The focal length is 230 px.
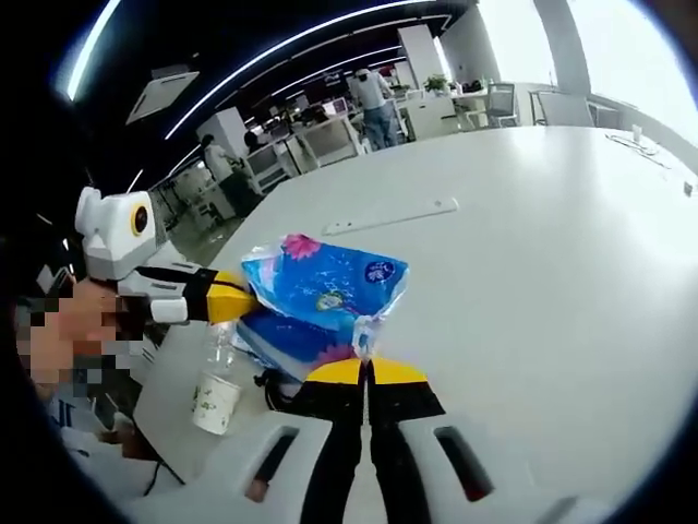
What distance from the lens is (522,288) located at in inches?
9.55

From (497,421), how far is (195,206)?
5.318m

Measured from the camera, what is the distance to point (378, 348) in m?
0.262

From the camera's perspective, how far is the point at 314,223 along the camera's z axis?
580mm

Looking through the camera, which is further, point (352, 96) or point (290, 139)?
point (290, 139)

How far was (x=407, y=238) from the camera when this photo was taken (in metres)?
0.404

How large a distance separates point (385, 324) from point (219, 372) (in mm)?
291

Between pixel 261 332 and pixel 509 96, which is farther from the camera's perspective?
pixel 509 96

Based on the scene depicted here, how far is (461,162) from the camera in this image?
23.09 inches

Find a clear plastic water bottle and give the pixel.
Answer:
(218, 382)

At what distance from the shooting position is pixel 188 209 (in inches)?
167.82

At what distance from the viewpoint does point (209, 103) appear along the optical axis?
3.561 m

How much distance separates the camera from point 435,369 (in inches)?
8.52

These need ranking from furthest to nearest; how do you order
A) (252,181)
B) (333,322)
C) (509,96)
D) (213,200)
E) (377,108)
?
(213,200), (252,181), (377,108), (509,96), (333,322)

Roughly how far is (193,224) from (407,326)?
556.2cm

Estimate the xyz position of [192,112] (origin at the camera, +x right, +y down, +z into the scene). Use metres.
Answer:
(-3.624, -3.044, 3.246)

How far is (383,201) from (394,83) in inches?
223.11

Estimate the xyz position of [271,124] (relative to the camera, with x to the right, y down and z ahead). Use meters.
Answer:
(-1.392, -2.007, 2.981)
